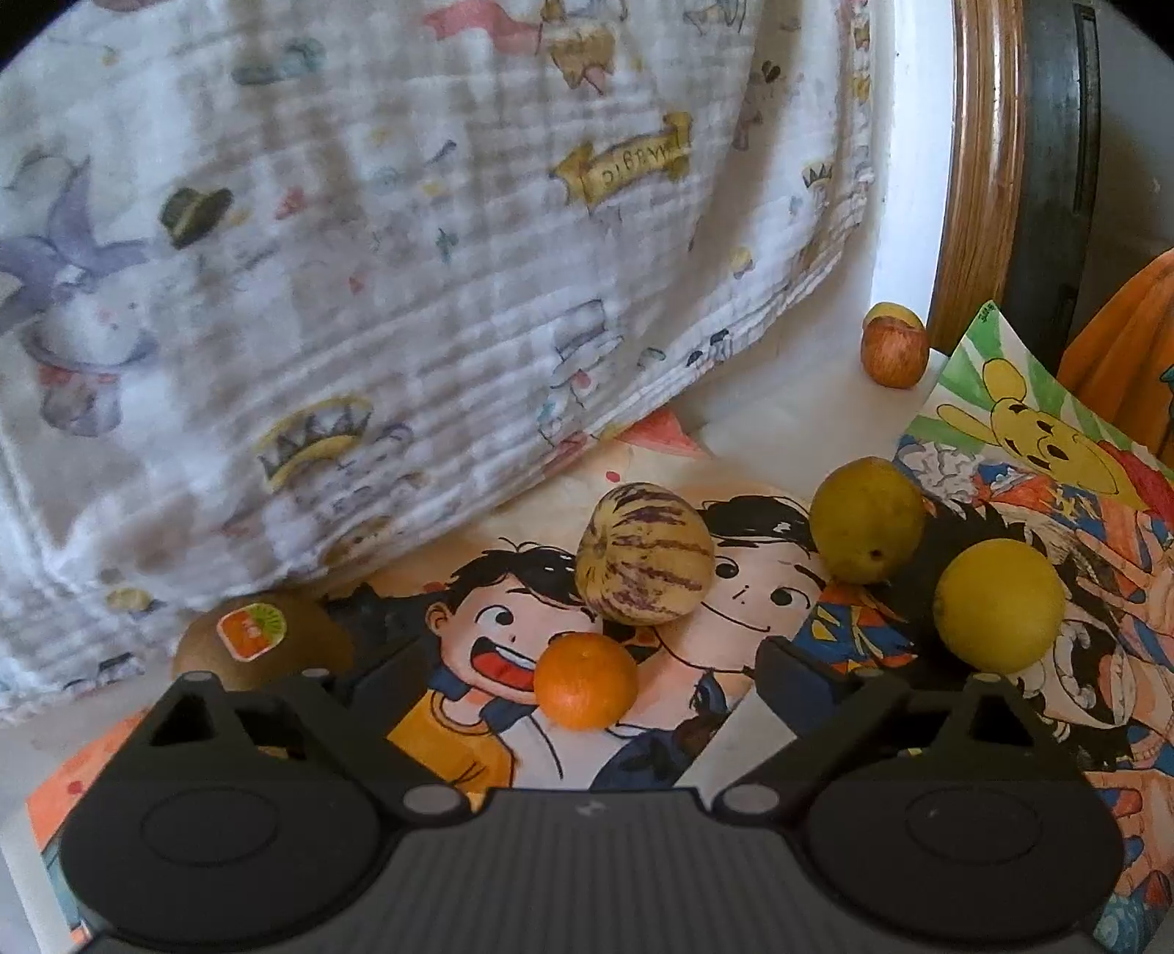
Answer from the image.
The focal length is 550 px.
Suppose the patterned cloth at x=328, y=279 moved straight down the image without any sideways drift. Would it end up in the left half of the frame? yes
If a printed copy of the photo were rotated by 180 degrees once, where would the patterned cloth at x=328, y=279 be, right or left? right
